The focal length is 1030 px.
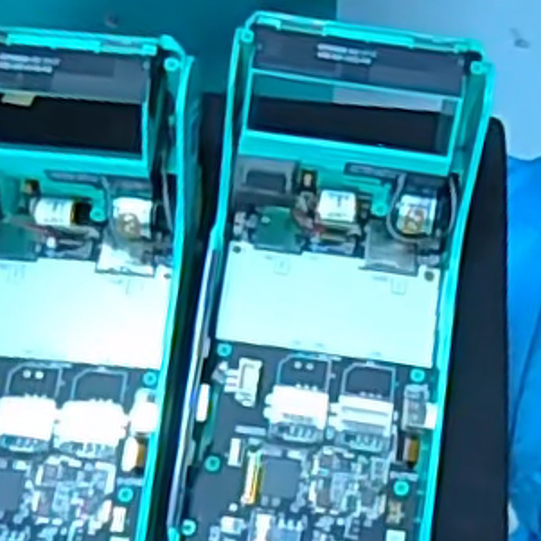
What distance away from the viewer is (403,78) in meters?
0.292

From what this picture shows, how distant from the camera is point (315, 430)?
12.22 inches

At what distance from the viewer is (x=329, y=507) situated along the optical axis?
0.992 ft

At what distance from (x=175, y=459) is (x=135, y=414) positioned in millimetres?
19

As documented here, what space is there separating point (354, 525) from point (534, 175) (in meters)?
0.291

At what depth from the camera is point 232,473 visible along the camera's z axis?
0.305 m

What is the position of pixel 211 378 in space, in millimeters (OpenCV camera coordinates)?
(-18, 33, 313)

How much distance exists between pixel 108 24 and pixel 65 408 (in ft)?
0.506

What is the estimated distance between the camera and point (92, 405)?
0.314 metres

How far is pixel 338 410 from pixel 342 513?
3.1 cm

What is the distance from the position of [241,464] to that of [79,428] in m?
0.050

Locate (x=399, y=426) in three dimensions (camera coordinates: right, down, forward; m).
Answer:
(0.039, 0.048, 0.311)

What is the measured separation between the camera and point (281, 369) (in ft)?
1.036

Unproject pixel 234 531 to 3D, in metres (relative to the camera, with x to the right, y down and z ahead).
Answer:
(-0.010, 0.076, 0.298)

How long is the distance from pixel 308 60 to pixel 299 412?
4.09 inches

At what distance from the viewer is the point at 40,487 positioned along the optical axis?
30.7 centimetres

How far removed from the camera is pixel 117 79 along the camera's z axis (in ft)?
0.973

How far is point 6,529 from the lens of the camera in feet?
0.994
